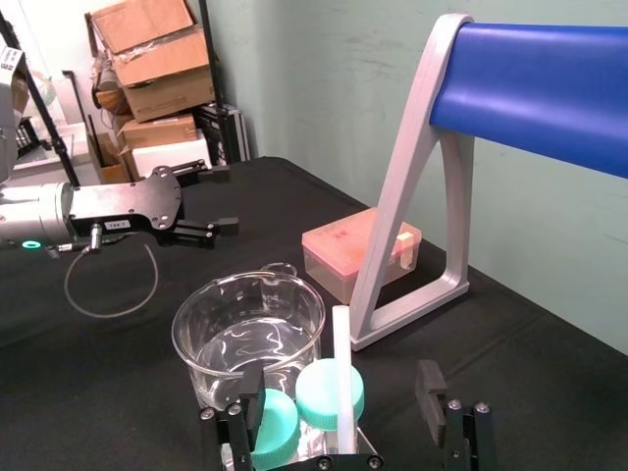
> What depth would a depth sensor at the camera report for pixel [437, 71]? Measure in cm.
From where the picture was taken, pixel [437, 71] is about 26.7 cm away.
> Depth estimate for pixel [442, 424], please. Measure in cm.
The depth of pixel [442, 424] is 14.8 cm.
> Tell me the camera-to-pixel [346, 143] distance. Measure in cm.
Pixel [346, 143] sits 110.0 cm from the camera.
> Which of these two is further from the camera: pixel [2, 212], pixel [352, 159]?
In terms of distance to the camera, between pixel [2, 212] and pixel [352, 159] the larger belongs to pixel [352, 159].
